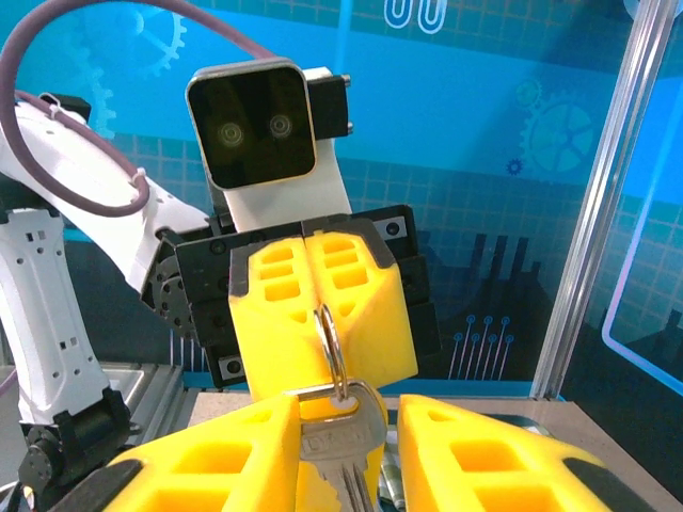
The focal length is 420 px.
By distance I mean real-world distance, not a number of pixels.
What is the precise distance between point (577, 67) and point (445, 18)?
0.819 feet

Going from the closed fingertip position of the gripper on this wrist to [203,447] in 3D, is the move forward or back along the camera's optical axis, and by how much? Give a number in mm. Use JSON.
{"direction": "back", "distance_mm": 21}

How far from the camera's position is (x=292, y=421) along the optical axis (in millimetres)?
84

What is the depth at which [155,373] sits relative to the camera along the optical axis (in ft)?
2.396

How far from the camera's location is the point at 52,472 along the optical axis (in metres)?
0.380

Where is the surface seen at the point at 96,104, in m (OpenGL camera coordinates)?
(-0.372, 0.236, -0.624)

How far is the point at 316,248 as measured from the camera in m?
0.142

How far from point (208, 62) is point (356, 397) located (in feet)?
2.154

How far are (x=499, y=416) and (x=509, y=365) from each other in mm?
182

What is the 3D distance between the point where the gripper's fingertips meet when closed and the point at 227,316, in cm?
9.3

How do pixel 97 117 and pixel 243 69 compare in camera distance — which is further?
pixel 97 117

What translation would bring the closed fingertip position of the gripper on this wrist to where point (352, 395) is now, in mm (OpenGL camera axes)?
(1, 2, -7)

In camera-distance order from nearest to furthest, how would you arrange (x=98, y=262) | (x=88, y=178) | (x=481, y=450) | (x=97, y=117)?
(x=481, y=450) < (x=88, y=178) < (x=97, y=117) < (x=98, y=262)

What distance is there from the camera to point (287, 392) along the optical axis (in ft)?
0.327

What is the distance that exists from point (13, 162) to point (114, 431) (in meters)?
0.273

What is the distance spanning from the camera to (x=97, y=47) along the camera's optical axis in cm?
60.3

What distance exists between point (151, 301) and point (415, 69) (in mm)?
564

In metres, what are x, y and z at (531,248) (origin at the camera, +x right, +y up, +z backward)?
(0.360, 0.023, -0.792)

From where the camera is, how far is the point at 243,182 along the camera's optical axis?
0.164 metres

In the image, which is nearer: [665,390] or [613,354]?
[665,390]

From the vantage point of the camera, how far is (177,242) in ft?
0.908

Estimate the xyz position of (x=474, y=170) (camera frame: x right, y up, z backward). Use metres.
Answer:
(0.230, 0.158, -0.732)

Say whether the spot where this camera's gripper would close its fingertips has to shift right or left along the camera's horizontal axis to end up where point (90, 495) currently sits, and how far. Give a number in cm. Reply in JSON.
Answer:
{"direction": "left", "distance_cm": 3.6}

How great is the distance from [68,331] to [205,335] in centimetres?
30.6

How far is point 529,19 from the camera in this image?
667 millimetres

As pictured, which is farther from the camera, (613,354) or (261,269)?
(613,354)

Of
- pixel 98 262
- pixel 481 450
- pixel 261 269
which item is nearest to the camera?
pixel 481 450
